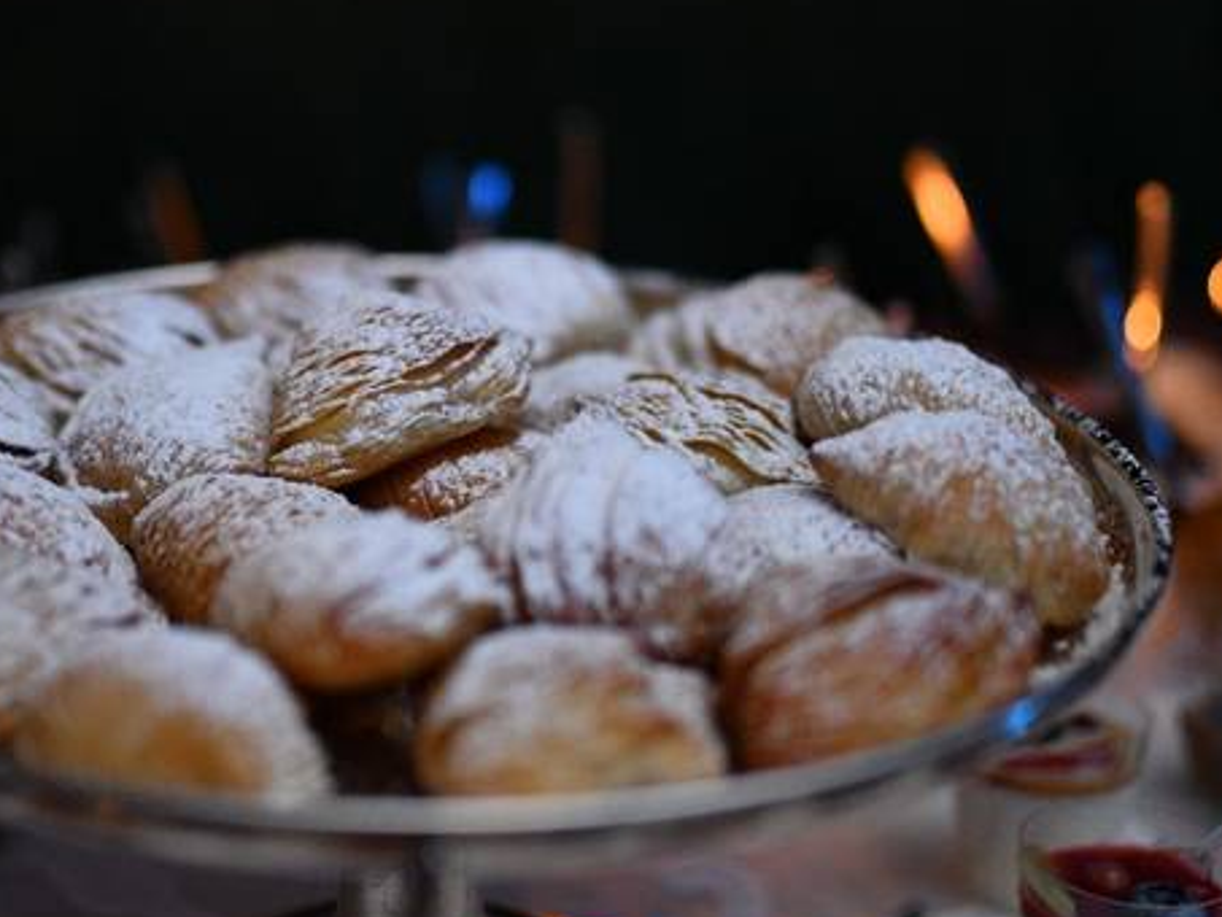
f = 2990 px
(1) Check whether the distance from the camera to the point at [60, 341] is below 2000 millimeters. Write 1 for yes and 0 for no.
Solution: 1
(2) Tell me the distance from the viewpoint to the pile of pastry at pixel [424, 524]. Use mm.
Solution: 600
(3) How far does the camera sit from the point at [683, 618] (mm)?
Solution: 577
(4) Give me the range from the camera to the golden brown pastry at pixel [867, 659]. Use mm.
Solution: 550
